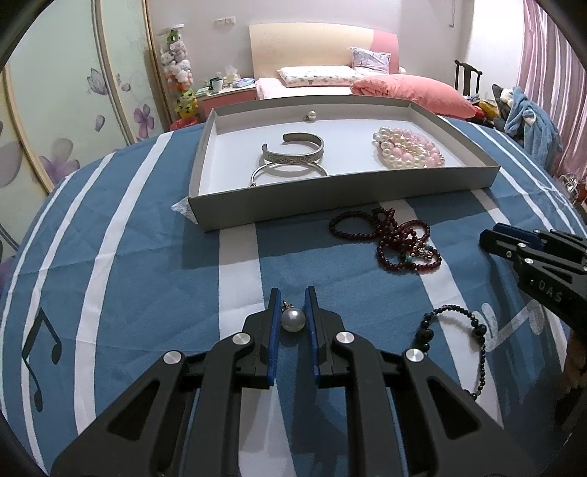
The camera is separated from the small pearl seen at (312, 116) by 28.5cm.
The distance between the lens and the pearl pendant seen at (292, 319) is 11.3cm.
The distance from the camera to the grey tray seen at (341, 198) is 16.2cm.
The distance from the camera to pixel (331, 193) comes out to 15.7cm.
Along the camera's viewing axis, pixel (355, 360) is 6.2cm out.
Given pixel (292, 112) and pixel (206, 91), the farther one from the lens is pixel (206, 91).
In camera coordinates, pixel (382, 83) has a depth of 94.7cm.
The camera sees pixel (293, 78) at a depth of 139.3cm.
